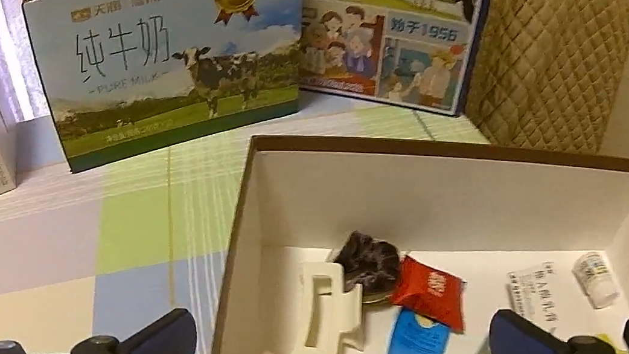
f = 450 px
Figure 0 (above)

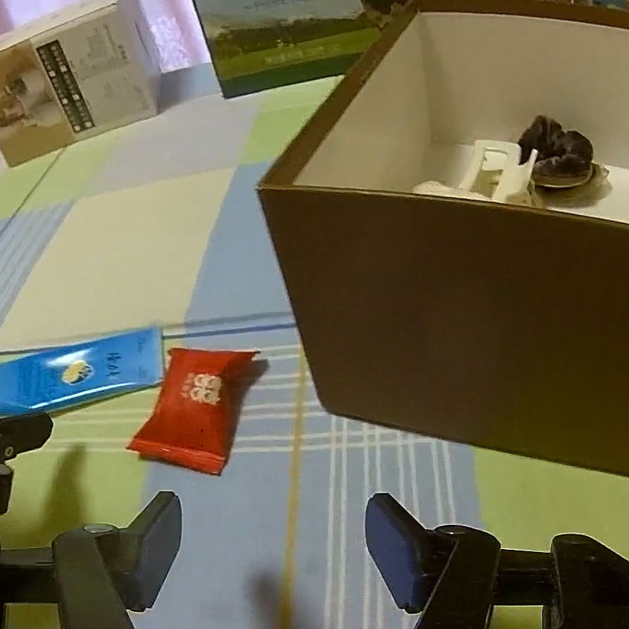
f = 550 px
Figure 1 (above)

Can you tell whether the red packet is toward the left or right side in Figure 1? Left.
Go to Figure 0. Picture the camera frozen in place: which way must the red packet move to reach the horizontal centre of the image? Left.
